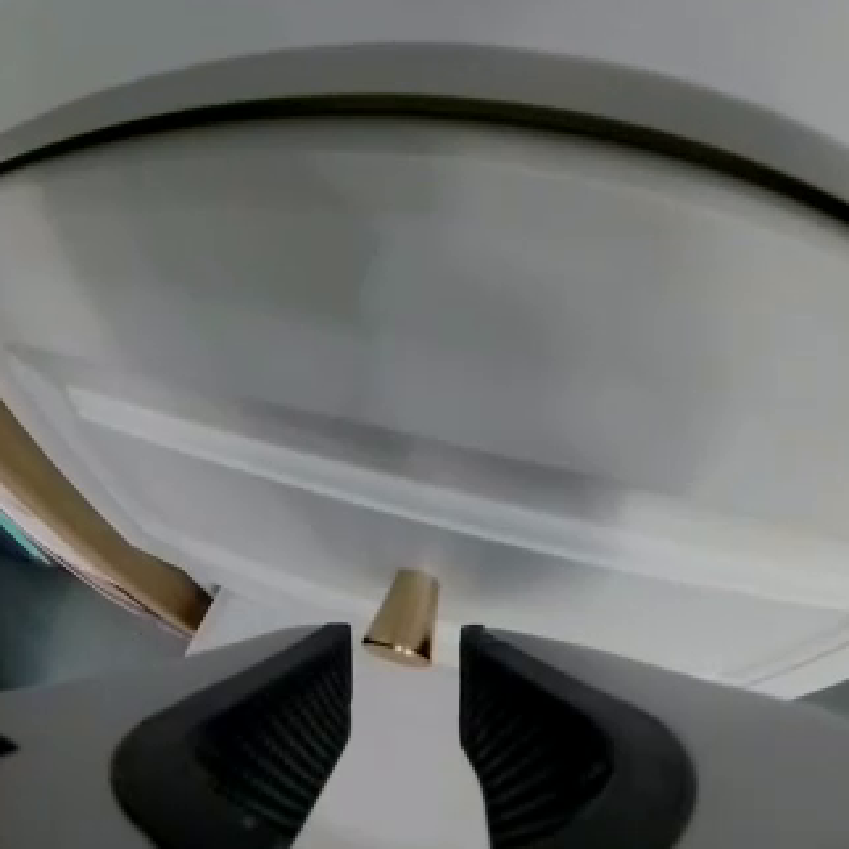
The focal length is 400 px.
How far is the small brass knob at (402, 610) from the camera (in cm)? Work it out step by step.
Physical span ≈ 2.8 cm
Edges: (396, 661), (408, 567)
Apparent span = sqrt((408 - 396)^2 + (661 - 567)^2) = 95 px
Depth = focal length * physical span / apparent span = 400 * 2.8 / 95 = 11.8 cm
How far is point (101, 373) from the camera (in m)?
0.10
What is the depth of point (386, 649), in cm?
10.8
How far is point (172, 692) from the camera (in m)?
0.06
